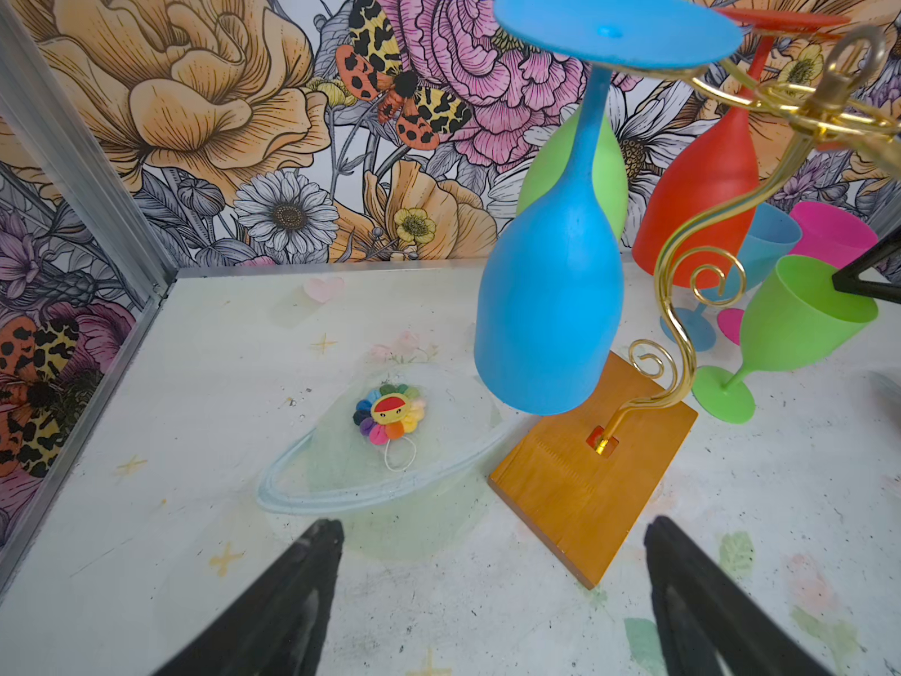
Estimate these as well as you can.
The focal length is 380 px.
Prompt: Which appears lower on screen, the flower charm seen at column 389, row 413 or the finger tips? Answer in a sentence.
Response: The finger tips are lower in the image.

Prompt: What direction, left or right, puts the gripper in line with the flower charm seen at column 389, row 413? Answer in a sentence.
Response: Measured against the claw, the flower charm seen at column 389, row 413 lies left.

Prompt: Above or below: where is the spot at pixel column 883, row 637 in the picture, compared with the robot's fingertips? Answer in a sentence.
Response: The spot at pixel column 883, row 637 appears below the robot's fingertips in the picture.

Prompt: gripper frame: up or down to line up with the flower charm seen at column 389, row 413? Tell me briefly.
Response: It's down.

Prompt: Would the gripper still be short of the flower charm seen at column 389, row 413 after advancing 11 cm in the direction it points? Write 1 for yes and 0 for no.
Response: 1

